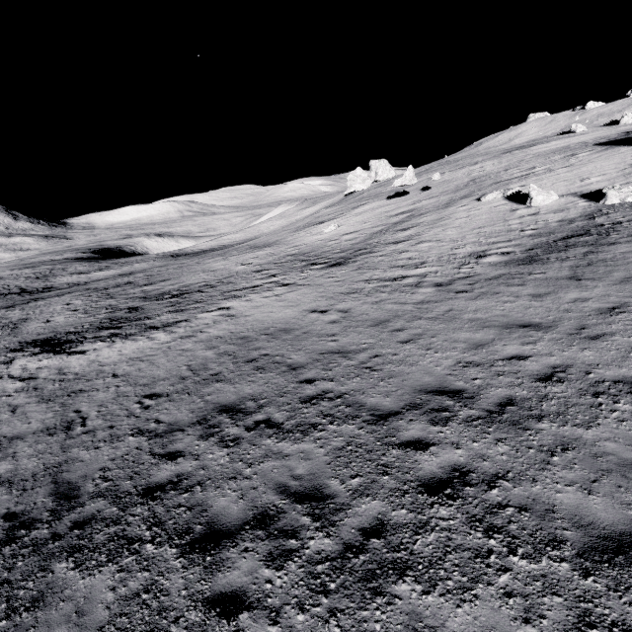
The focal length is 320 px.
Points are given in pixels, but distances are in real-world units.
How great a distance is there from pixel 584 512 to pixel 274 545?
15.4 ft

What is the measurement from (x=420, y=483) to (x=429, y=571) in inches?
56.1

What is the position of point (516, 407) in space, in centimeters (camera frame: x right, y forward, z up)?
(432, 680, -197)

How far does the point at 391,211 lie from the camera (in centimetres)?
3631

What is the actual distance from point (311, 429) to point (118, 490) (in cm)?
448

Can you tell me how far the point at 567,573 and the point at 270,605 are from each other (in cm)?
387

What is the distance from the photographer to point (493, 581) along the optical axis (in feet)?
13.3

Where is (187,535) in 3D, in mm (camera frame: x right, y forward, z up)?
(-2294, 5625, -3911)

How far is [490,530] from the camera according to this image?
4.62 m

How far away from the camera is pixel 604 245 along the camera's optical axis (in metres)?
13.8

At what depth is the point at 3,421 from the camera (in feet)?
37.5

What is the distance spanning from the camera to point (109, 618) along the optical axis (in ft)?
15.1

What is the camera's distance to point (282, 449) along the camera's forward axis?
719 cm

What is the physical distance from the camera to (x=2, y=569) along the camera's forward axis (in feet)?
18.8

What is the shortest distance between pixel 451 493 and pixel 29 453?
37.2 feet

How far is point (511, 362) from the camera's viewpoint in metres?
8.27

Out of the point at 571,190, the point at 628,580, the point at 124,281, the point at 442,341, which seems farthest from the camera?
the point at 124,281

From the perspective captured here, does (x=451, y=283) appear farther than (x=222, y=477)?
Yes

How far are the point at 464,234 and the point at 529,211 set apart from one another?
4.32m

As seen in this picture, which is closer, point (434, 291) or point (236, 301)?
point (434, 291)

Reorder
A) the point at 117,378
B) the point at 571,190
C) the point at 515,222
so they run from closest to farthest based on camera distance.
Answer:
the point at 117,378 < the point at 515,222 < the point at 571,190

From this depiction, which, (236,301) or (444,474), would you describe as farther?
(236,301)

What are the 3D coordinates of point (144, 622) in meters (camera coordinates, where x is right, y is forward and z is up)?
(-2.41, 4.45, -4.32)
